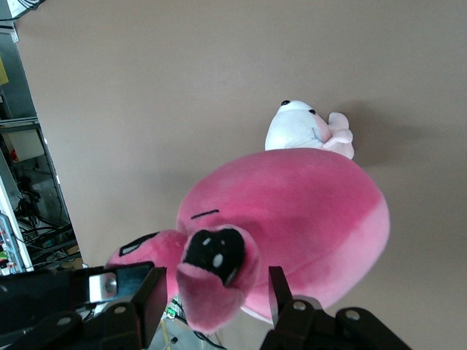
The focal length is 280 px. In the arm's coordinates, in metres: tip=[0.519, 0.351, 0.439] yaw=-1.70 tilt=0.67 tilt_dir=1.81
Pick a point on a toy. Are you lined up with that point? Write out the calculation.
Toy: at (292, 211)
Going straight down, the gripper lands at: (216, 278)
Error right in the image: about 0.017 m
Error up in the image: about 0.023 m
Image right, in the arm's axes = (cos(yaw), sin(yaw)) = (cos(-1.70), sin(-1.70)) = (-0.129, -0.992)
Image up, in the arm's axes = (-sin(yaw), cos(yaw)) = (0.992, -0.129)
Move = error right * image right + error up * image up = 0.017 * (-0.129, -0.992) + 0.023 * (0.992, -0.129) = (0.021, -0.020) m
Goal = tip + move = (0.519, 0.351) + (0.021, -0.020) = (0.540, 0.331) m
Length of the move = sqrt(0.021^2 + (-0.020)^2) = 0.029 m
Lined up (within 0.02 m)? 0.029 >= 0.02, so no
